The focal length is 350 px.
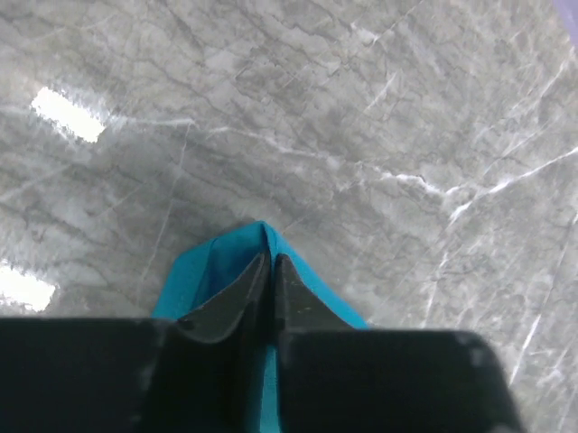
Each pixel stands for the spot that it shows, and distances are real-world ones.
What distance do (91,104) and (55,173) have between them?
29 millimetres

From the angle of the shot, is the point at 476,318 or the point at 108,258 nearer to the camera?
the point at 108,258

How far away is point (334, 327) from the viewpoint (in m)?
0.077

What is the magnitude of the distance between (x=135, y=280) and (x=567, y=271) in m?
0.333

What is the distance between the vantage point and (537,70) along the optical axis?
0.779 ft

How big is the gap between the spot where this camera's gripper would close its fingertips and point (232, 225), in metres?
0.028

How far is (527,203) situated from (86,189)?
28.0 cm

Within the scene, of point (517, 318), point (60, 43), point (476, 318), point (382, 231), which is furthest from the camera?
point (517, 318)

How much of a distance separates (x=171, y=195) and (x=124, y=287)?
43mm

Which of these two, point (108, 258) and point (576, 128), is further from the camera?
point (576, 128)

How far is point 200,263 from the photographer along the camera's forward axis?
0.502ft

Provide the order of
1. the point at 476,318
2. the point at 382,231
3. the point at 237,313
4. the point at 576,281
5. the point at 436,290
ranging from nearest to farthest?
1. the point at 237,313
2. the point at 382,231
3. the point at 436,290
4. the point at 476,318
5. the point at 576,281

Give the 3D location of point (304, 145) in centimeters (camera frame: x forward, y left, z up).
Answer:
(17.3, -0.8, 3.6)

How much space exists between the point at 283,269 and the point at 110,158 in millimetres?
81

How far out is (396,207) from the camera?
0.665ft

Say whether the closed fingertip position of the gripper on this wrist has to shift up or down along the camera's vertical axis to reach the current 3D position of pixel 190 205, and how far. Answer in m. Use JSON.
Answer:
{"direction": "up", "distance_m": 0.024}

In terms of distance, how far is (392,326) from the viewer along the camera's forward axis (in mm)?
216

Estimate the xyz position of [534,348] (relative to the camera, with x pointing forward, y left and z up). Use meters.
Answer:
(0.290, -0.204, -0.108)

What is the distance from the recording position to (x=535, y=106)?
24.2cm

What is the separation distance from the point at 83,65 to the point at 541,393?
40.4 centimetres

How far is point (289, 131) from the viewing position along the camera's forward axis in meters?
0.168

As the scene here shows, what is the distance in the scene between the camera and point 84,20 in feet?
0.418

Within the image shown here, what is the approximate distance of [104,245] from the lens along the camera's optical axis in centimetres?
14.2

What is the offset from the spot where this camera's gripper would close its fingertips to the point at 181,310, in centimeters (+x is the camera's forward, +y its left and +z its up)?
(0.0, 3.9, -2.1)

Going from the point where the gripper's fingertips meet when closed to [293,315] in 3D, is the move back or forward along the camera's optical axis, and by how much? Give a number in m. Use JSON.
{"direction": "back", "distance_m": 0.067}

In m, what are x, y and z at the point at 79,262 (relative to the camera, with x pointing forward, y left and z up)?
(0.139, 0.083, -0.017)

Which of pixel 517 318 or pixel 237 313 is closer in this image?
pixel 237 313
